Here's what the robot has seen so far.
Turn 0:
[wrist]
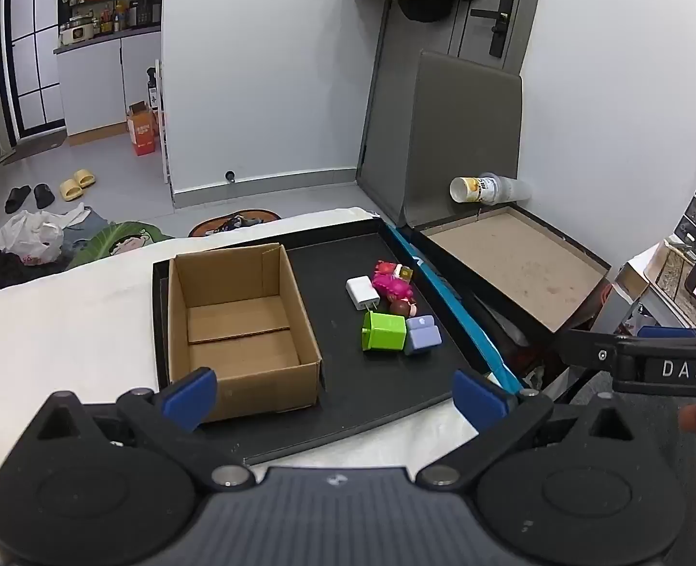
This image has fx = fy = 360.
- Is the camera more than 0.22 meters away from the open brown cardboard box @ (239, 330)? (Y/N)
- Y.
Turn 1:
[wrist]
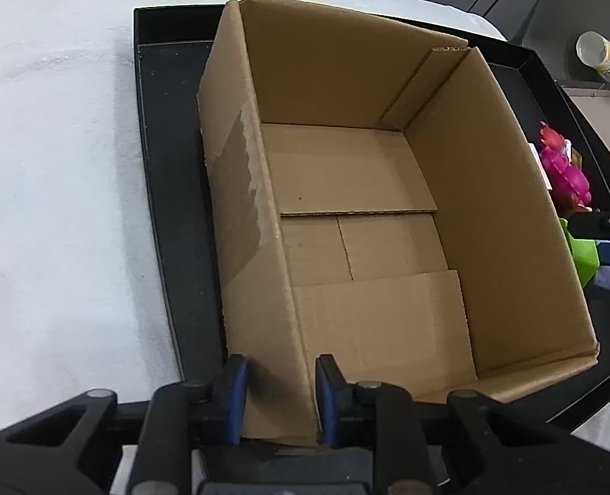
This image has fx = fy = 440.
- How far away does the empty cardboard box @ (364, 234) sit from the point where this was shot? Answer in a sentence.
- The distance from the camera to the empty cardboard box @ (364, 234) is 0.27 meters.
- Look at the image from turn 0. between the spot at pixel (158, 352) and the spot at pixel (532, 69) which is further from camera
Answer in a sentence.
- In terms of distance to the camera, between the spot at pixel (158, 352) and the spot at pixel (532, 69) the larger belongs to the spot at pixel (532, 69).
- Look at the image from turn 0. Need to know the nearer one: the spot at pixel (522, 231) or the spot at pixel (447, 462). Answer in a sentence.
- Between the spot at pixel (522, 231) and the spot at pixel (447, 462), the lens is nearest to the spot at pixel (447, 462).
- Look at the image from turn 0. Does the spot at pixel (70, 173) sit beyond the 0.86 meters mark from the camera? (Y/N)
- Y.
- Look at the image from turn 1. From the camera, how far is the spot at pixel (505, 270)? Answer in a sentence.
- The camera is separated from the spot at pixel (505, 270) by 0.24 meters.
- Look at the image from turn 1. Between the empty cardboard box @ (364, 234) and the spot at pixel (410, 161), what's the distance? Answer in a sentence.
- Measured in 3D, the distance from the empty cardboard box @ (364, 234) to the spot at pixel (410, 161) is 0.08 meters.
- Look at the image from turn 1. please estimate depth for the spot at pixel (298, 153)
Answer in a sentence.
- The photo places the spot at pixel (298, 153) at a depth of 0.27 meters.
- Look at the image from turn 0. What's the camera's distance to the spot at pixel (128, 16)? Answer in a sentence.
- The distance from the camera to the spot at pixel (128, 16) is 1.73 meters.
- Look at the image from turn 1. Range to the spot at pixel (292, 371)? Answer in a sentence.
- The spot at pixel (292, 371) has a depth from the camera of 0.13 meters.
